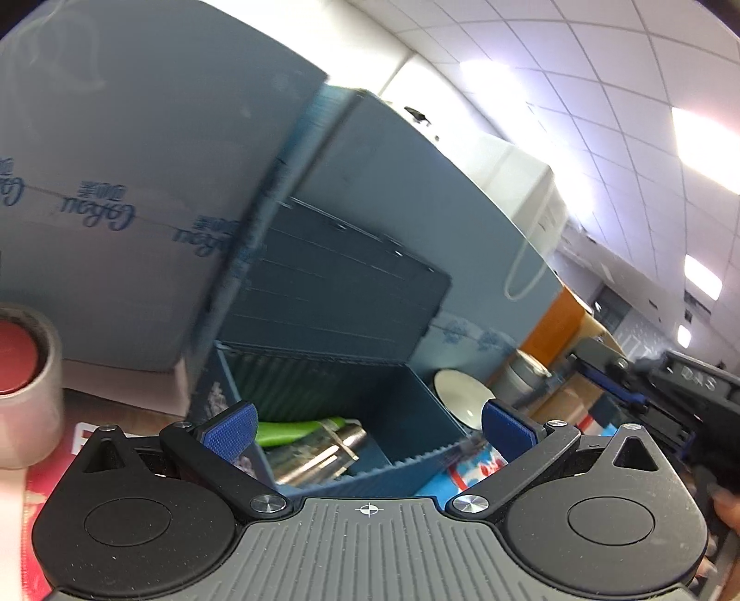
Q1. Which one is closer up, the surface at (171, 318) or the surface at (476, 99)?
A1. the surface at (171, 318)

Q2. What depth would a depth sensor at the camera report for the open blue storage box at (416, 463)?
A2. around 0.231 m

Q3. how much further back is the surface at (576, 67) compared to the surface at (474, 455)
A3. around 1.275 m

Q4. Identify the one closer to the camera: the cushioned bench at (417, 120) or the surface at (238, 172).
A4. no cushioned bench in this image

